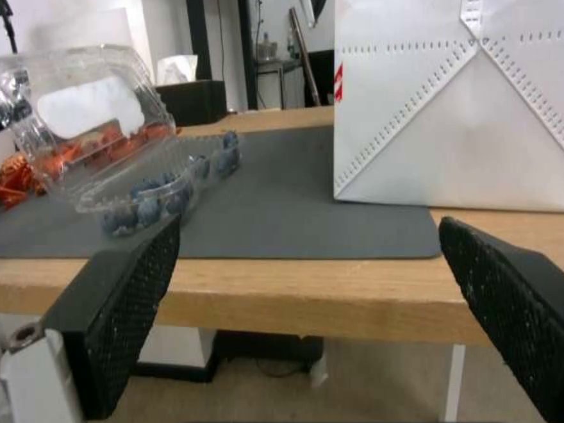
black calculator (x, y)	can't see any black calculator
